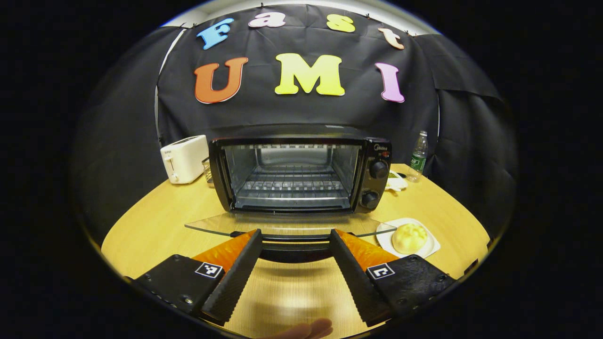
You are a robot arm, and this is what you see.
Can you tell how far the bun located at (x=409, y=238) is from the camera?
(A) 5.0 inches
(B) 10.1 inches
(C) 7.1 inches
C
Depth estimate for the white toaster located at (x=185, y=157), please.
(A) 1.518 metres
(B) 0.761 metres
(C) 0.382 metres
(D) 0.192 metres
C
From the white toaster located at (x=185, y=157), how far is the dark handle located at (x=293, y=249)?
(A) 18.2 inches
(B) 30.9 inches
A
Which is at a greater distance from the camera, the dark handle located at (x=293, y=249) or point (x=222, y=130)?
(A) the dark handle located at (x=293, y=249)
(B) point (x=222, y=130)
B
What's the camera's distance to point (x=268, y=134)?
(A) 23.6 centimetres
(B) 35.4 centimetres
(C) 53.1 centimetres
A
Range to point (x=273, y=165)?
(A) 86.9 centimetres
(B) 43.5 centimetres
B
